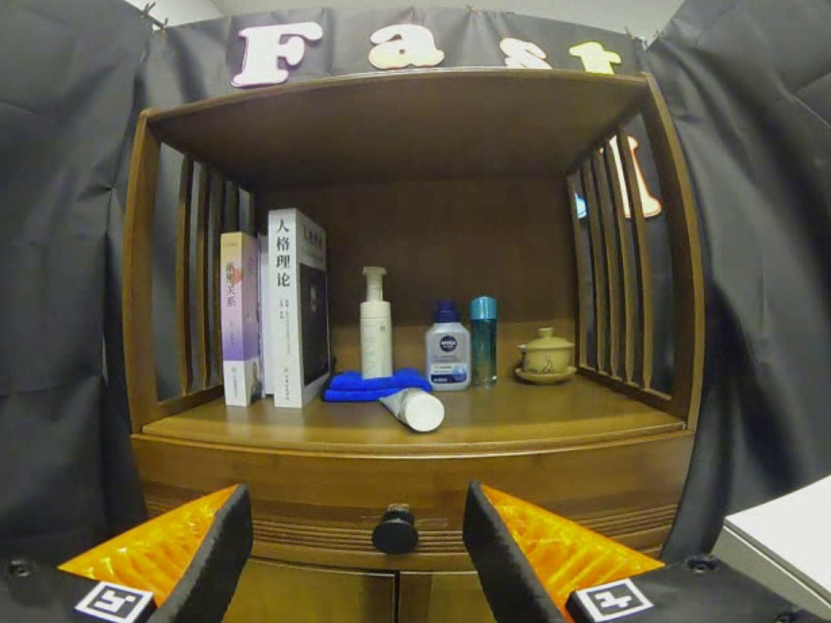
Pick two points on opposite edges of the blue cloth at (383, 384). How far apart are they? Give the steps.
Real size: about 13.0 cm
Opposite edges: (324, 388), (428, 381)
Apparent size = sqrt((428 - 324)^2 + (388 - 381)^2) = 104 px
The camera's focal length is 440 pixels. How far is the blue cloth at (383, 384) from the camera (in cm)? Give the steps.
Distance from the camera = focal length * real size / apparent size = 440 * 13.0 / 104 = 55.0 cm
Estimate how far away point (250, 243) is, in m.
0.54
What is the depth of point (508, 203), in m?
0.68
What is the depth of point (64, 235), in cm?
82.4
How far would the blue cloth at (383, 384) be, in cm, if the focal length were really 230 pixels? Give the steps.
Distance from the camera = focal length * real size / apparent size = 230 * 13.0 / 104 = 28.8 cm
